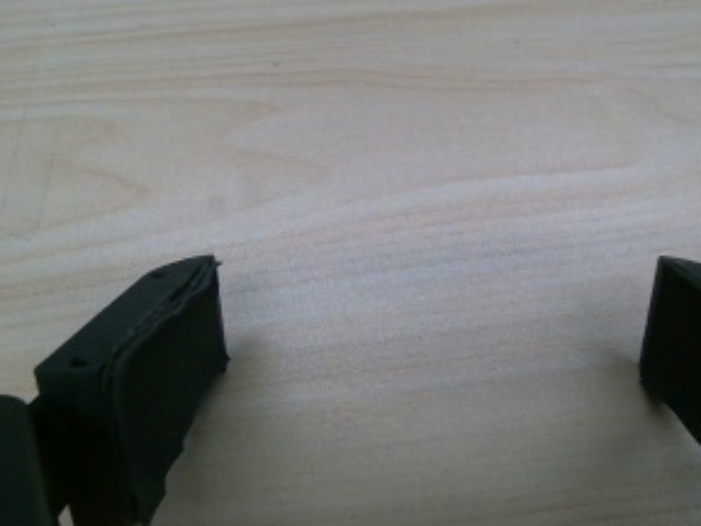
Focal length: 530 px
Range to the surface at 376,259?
116 mm
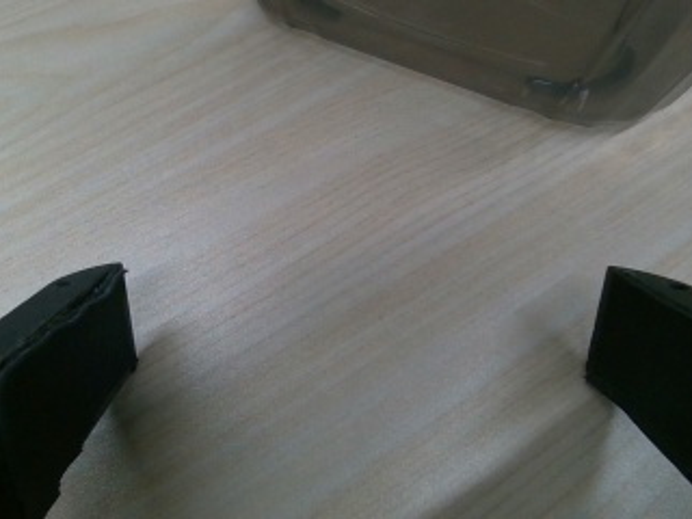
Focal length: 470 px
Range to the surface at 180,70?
134 mm
